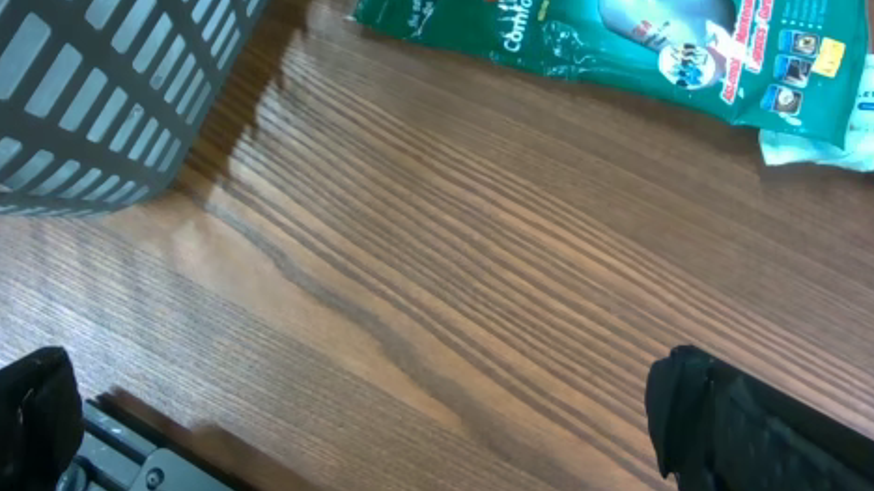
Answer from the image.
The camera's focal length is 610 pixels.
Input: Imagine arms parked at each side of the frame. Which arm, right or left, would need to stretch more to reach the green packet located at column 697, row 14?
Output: left
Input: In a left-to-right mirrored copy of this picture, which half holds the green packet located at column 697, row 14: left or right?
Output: left
